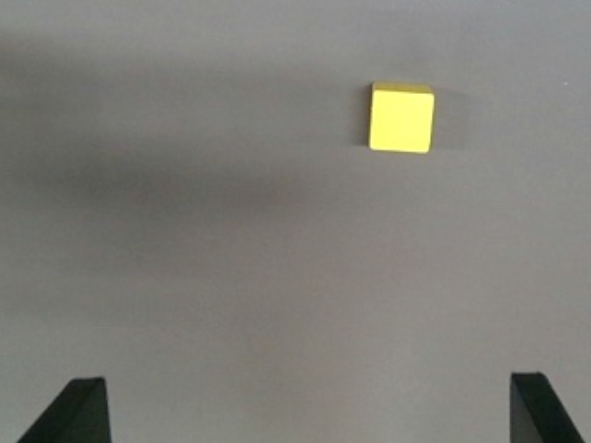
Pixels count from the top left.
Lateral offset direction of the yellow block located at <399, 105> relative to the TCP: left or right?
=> right
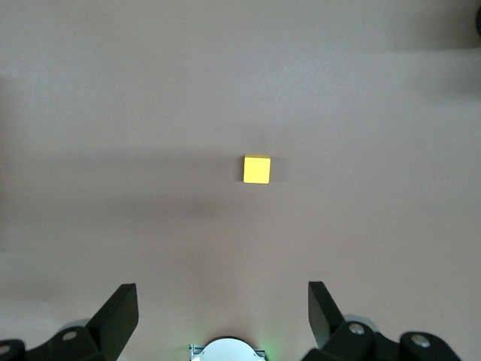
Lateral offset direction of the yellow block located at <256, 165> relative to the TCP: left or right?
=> right
